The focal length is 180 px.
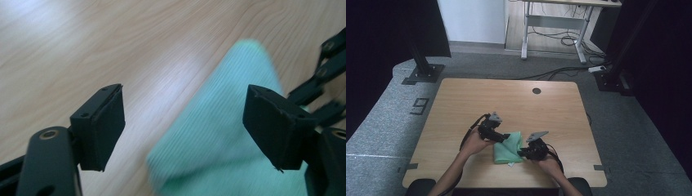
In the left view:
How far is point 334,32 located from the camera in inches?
9.15

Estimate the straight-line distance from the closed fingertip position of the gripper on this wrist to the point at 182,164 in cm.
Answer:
6.1

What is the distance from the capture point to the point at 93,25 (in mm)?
207

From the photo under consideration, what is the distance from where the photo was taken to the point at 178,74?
0.187 meters

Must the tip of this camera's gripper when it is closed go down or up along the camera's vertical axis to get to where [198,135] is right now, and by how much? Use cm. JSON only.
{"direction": "down", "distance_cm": 3.0}

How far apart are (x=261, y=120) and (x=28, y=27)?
0.831 feet

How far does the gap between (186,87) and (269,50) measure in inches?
4.54

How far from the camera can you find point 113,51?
194 mm

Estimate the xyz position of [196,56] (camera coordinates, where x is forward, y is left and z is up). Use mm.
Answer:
(199, -26, 47)

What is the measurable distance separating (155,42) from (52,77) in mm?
113

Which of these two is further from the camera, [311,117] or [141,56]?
[141,56]

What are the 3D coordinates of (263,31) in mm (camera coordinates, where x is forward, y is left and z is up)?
(224, -116, 85)

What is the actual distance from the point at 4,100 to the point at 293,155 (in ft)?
0.740

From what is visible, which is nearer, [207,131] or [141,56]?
[207,131]

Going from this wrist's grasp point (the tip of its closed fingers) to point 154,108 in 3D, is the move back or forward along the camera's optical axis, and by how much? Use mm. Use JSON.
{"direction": "forward", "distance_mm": 57}

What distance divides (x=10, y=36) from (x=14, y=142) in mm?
122

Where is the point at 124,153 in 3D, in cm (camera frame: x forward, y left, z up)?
(15.1, 4.1, -4.7)

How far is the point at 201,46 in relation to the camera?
20.5cm

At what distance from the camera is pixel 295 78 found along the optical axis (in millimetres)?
197

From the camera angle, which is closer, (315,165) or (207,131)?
(315,165)

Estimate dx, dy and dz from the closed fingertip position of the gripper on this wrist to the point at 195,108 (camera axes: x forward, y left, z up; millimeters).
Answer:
(53, -11, -8)

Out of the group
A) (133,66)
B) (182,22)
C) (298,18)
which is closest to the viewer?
(133,66)

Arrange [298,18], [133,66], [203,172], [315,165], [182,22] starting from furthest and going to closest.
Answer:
1. [298,18]
2. [182,22]
3. [133,66]
4. [203,172]
5. [315,165]

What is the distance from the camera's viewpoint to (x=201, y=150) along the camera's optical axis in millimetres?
150

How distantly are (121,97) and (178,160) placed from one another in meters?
0.075

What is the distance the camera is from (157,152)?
0.147m

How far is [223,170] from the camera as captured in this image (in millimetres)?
149
